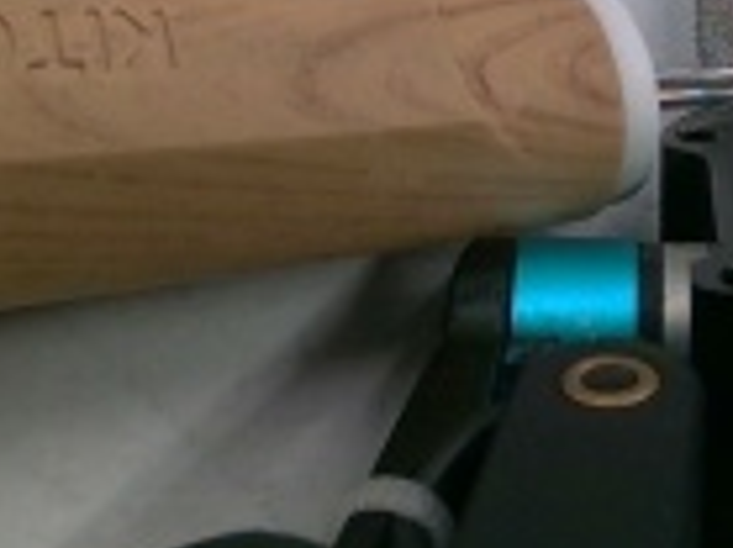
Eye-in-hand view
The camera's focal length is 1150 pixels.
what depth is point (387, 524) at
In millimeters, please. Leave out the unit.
62
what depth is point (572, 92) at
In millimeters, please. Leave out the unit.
74
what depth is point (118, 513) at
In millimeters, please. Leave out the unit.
83
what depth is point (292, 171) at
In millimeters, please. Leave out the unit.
68
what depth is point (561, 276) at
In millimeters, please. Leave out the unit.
73
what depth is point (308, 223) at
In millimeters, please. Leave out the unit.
69
